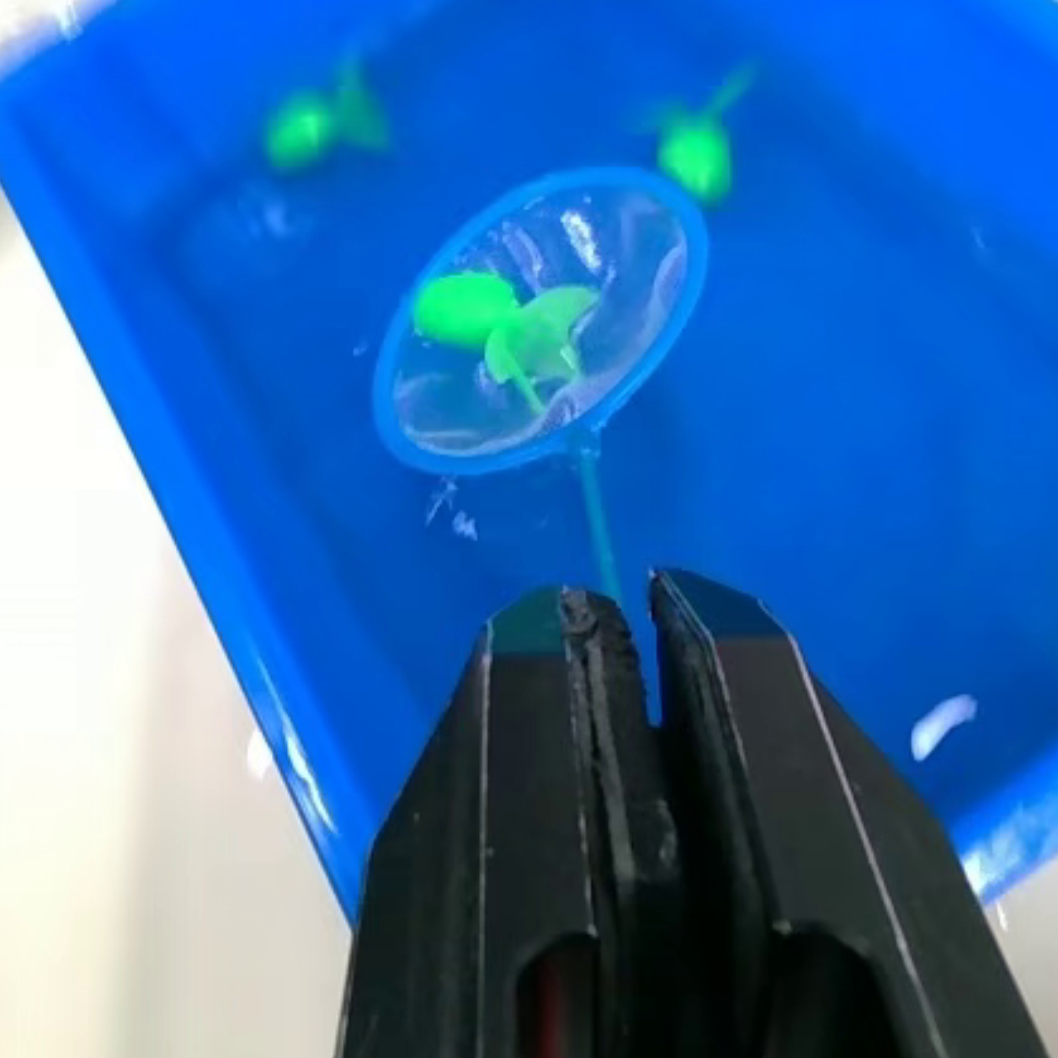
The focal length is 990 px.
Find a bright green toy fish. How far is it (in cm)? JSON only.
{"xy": [311, 124], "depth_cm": 27.8}
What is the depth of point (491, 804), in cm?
6.2
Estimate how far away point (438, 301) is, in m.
0.210
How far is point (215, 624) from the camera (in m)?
0.161
